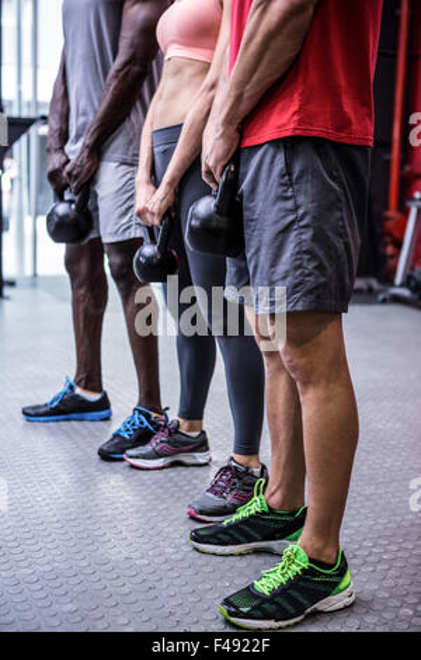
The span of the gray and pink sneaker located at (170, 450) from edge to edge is 0.11 m.
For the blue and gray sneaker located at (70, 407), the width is 0.13 m.
